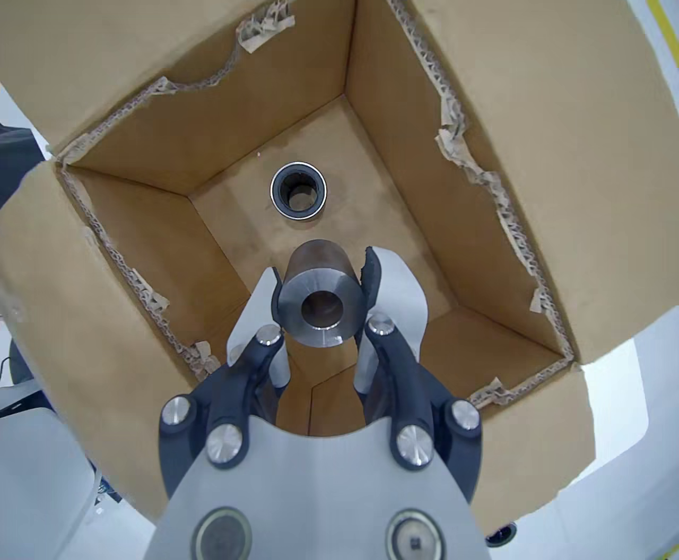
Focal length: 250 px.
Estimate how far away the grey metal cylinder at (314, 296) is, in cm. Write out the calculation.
Actual size: about 3.3 cm
Opposite edges: (278, 312), (356, 278)
Apparent size = sqrt((356 - 278)^2 + (312 - 278)^2) = 85 px
Depth = focal length * actual size / apparent size = 250 * 3.3 / 85 = 9.7 cm
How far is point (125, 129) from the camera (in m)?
0.154
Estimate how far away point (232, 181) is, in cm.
29.0
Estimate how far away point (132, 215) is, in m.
0.184
